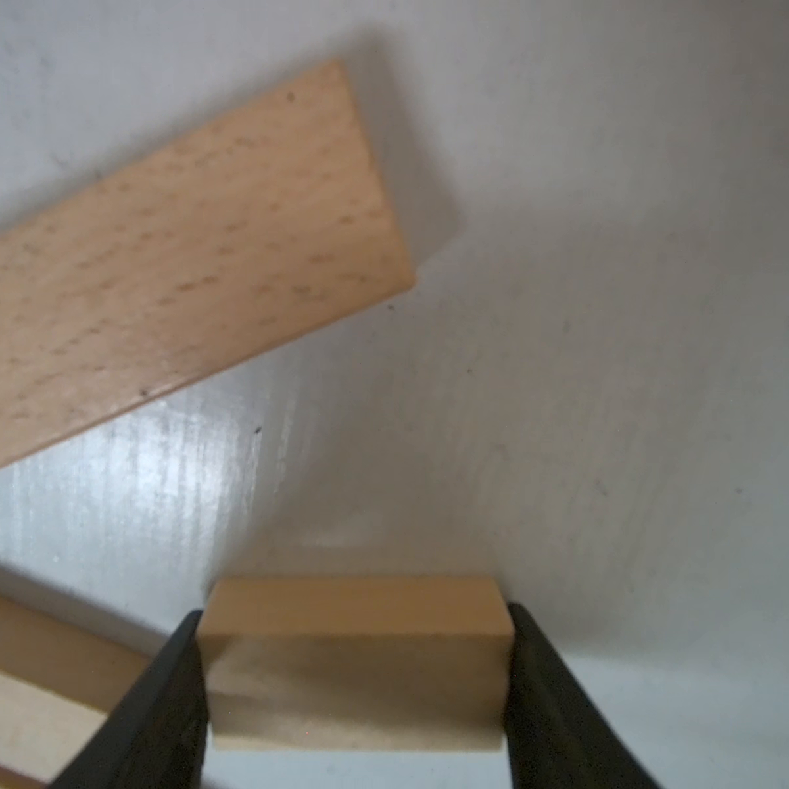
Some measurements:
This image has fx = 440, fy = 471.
Question: The long block at (x=341, y=664) — real length in mm? Answer in a sentence.
Answer: It's 59 millimeters long.

Question: Please give distance of the long block at (x=341, y=664) from the pale wooden plank at (x=227, y=244). Report lengths in mm. Tell me briefly.
Answer: Straight line: 75 millimeters.

Question: Which is closer to where the photo was taken from, the pale wooden plank at (x=227, y=244) or the long block at (x=341, y=664)? Answer in a sentence.
Answer: The pale wooden plank is closer to the camera.

